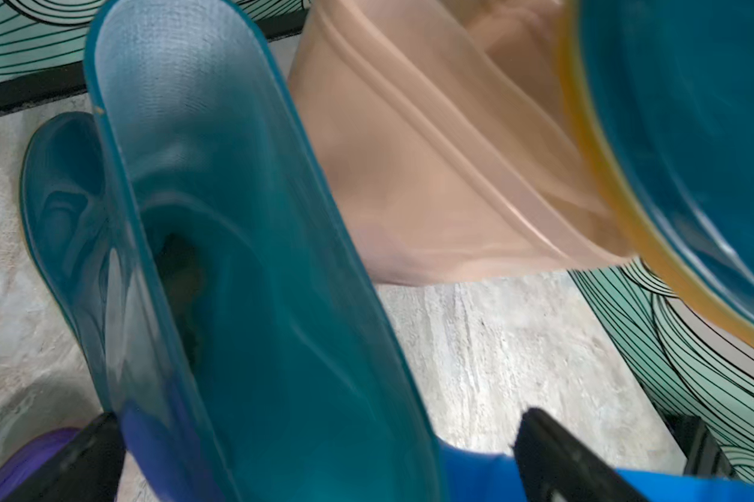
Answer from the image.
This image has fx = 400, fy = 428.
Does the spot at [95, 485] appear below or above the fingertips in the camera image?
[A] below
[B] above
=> [A]
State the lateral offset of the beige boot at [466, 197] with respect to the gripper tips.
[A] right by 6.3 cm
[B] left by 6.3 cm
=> [A]
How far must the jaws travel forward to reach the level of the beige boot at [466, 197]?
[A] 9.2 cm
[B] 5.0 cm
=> [A]
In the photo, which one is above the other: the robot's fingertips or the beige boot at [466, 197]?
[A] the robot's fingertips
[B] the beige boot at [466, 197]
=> [B]
